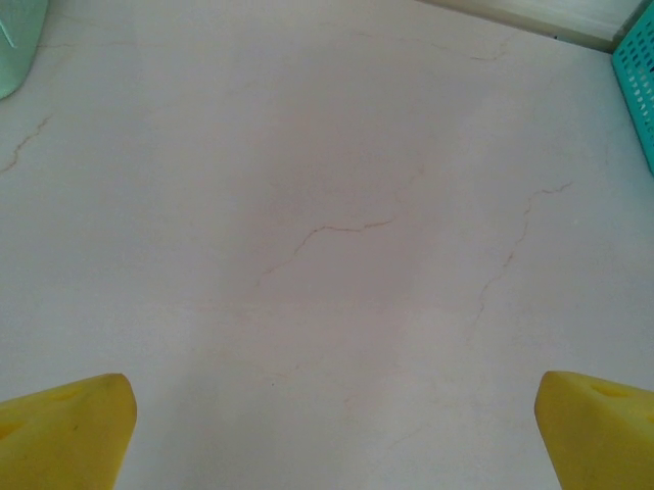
Let me know the depth of the point at [615, 473].
=> Approx. 6.9 cm
Let me know the depth of the point at [156, 99].
=> Approx. 31.6 cm
Let me know the depth of the point at [417, 77].
=> Approx. 41.3 cm
Let me know the depth of the point at [410, 106].
=> Approx. 39.6 cm
